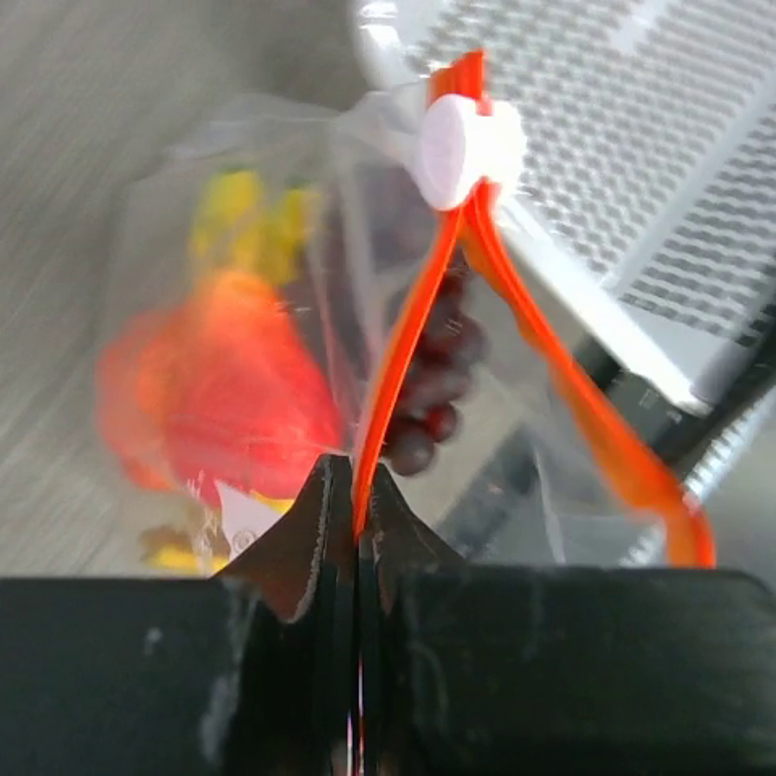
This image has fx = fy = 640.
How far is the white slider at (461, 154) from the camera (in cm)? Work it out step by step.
Physical size ≈ 1.7 cm
Edges: (415, 149), (523, 162)
Size in the image = √((523 - 415)² + (162 - 149)²) = 109 px
Depth = focal length × physical size / size in the image = 640 × 1.7 / 109 = 10.0 cm
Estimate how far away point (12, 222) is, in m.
0.29
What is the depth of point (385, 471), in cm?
13.3
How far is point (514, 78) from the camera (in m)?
0.34
